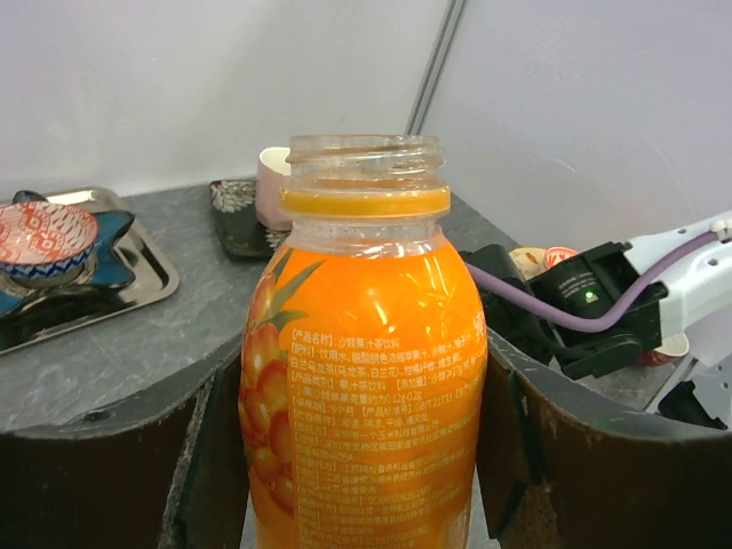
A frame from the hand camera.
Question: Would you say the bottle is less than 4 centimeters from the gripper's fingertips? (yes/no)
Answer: no

